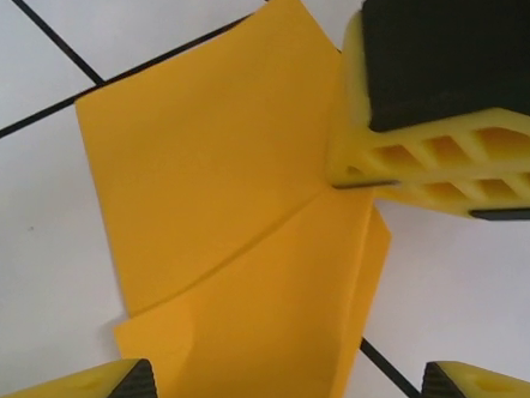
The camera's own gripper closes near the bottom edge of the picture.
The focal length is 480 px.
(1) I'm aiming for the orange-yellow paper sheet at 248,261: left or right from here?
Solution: Looks like left.
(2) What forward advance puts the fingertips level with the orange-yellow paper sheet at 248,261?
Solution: About 6.3 centimeters along the axis.
